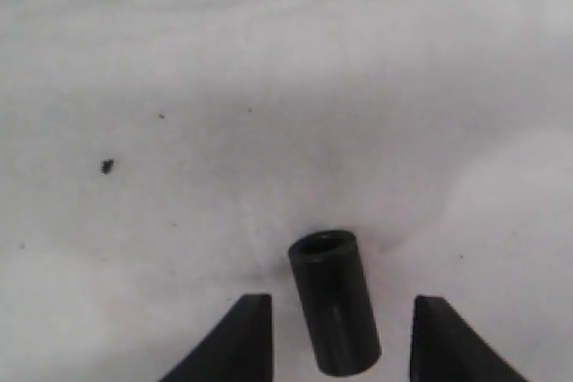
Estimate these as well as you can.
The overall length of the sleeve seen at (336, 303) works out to 39mm.
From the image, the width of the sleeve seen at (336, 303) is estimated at 19mm.
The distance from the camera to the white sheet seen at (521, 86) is 159mm.
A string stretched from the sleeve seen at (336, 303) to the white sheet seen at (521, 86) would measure 80mm.
